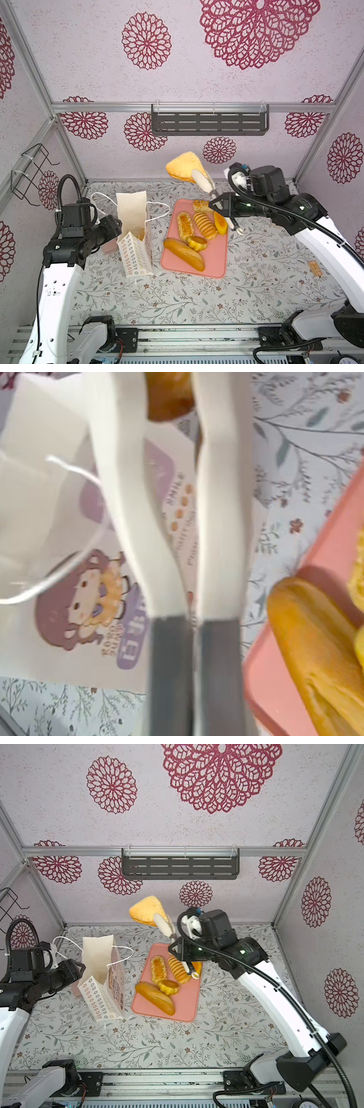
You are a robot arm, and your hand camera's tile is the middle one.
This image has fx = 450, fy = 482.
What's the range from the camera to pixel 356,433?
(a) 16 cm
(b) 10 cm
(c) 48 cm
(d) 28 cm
c
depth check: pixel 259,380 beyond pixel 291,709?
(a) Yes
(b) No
a
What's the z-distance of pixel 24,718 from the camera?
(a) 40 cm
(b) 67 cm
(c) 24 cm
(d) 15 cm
b
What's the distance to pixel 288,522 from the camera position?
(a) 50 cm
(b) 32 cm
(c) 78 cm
a
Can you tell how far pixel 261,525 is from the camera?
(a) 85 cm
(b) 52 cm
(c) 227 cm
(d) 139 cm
b
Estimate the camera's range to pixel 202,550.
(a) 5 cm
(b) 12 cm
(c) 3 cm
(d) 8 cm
d
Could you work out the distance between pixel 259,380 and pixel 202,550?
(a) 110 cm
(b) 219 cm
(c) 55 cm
c
